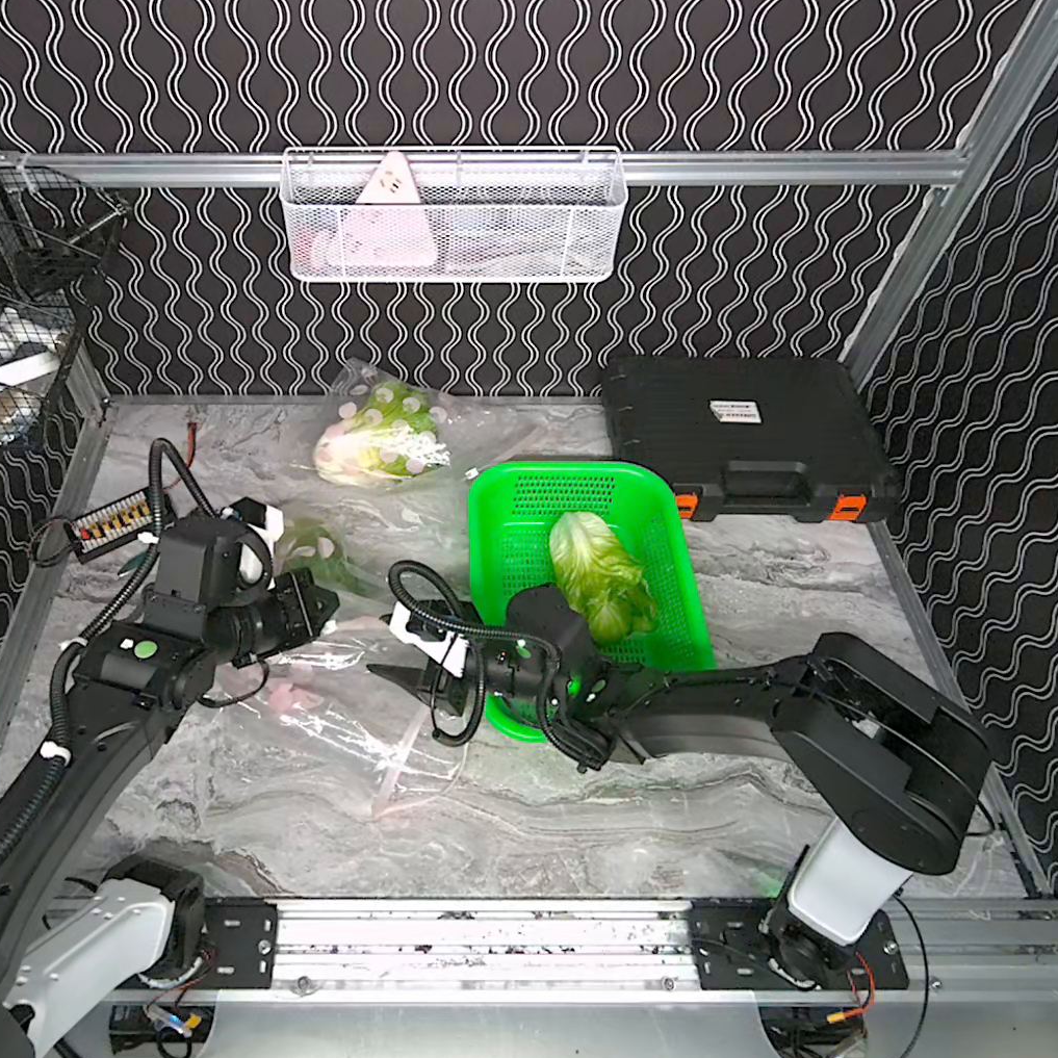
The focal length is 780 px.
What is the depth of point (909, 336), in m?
1.090
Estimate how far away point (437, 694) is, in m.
0.736
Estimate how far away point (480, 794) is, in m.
0.856
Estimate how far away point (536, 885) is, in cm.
80.1
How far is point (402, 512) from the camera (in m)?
1.095
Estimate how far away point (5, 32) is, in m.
0.850
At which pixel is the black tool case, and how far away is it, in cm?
(734, 438), 110.4 cm
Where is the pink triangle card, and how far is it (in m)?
(388, 226), 0.881 m
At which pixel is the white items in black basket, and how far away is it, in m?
(15, 360), 0.765 m
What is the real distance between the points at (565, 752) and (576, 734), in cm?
2.0
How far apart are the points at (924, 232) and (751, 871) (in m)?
0.822
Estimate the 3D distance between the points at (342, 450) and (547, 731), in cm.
51.4
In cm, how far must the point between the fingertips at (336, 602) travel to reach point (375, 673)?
8.2
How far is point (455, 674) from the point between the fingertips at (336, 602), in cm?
14.6
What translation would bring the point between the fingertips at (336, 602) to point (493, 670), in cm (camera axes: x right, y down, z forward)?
15.6, 5.5, -6.0
